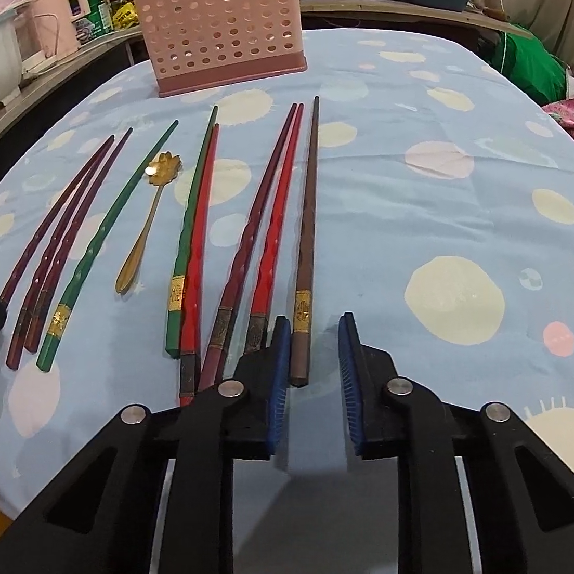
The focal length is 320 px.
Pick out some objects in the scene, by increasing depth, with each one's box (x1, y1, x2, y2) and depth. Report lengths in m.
- red chopstick: [199, 103, 297, 390]; 0.116 m
- brown chopstick: [289, 96, 320, 387]; 0.117 m
- red chopstick: [179, 124, 219, 406]; 0.126 m
- green chopstick: [165, 106, 218, 358]; 0.131 m
- red chopstick: [244, 104, 304, 354]; 0.132 m
- gold spoon: [115, 152, 181, 295]; 0.207 m
- green plastic bag: [491, 34, 567, 106]; 0.727 m

